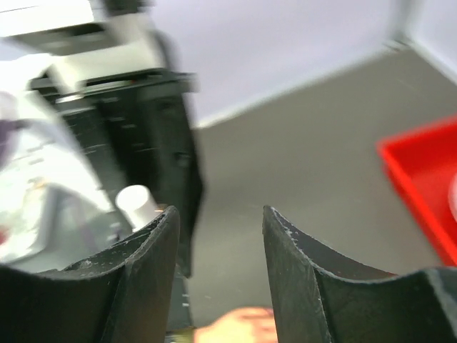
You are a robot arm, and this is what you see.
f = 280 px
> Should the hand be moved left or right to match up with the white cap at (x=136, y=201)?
It's left for the white cap at (x=136, y=201).
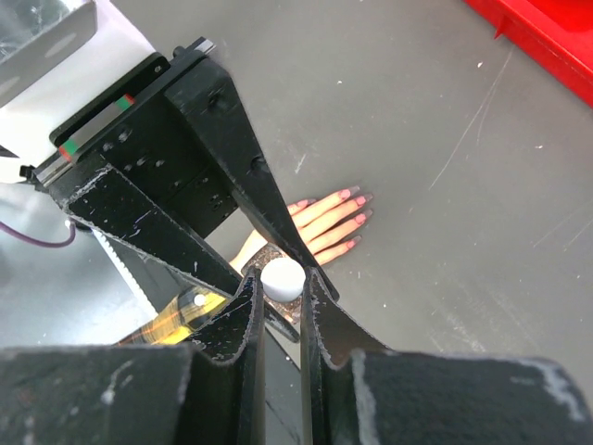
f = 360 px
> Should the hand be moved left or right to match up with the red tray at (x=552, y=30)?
It's right for the red tray at (x=552, y=30).
